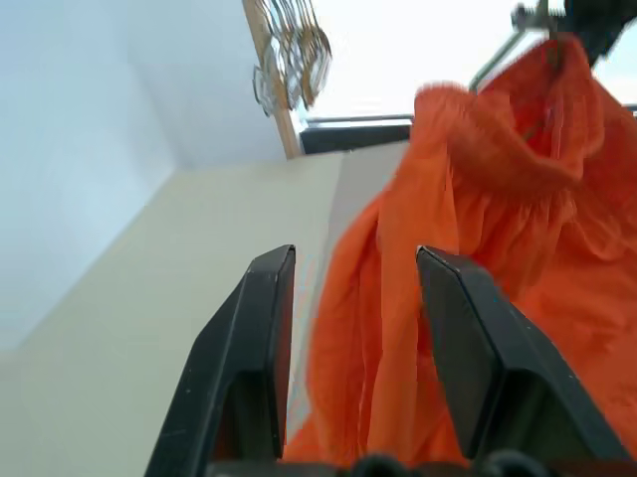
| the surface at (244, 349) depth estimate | 0.064 m |
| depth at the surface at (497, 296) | 0.073 m |
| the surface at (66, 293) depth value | 0.597 m |
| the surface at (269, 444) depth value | 0.070 m |
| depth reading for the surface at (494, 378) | 0.064 m |
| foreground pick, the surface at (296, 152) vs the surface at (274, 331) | the surface at (274, 331) |
